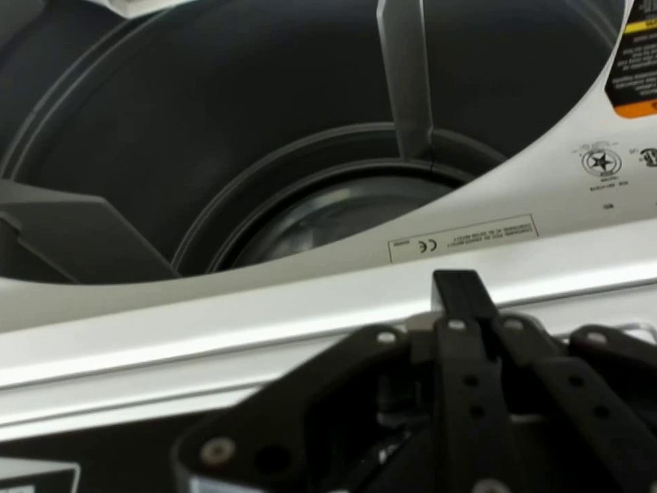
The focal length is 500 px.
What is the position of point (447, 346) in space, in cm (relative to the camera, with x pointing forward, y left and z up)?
(11.5, -2.8, -2.3)

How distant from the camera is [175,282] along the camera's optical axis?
0.255m

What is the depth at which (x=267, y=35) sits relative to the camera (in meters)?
0.770

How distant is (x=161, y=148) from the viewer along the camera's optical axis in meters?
0.801

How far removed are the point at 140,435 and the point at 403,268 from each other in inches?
4.70

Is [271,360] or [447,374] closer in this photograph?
[447,374]

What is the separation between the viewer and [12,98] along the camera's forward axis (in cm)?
56.6

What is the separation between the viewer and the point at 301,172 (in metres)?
1.032

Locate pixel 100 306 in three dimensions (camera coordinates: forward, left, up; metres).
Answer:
(0.256, 0.112, -0.030)

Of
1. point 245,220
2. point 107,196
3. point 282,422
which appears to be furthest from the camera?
point 245,220

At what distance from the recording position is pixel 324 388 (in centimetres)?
10.2

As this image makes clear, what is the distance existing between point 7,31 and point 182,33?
0.237 metres

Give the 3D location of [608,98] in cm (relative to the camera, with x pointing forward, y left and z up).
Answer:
(25.3, -14.6, 7.7)

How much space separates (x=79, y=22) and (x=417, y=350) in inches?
25.27

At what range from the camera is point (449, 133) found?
36.54 inches

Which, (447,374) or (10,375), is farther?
(10,375)

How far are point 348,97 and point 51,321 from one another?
0.722 m

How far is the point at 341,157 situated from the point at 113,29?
48.1 cm

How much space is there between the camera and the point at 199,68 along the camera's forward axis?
0.769 meters

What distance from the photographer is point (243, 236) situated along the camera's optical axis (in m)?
1.027

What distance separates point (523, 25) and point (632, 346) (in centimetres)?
64.6

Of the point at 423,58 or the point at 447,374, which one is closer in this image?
the point at 447,374

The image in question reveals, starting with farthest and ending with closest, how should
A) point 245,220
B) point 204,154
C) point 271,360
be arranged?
1. point 245,220
2. point 204,154
3. point 271,360
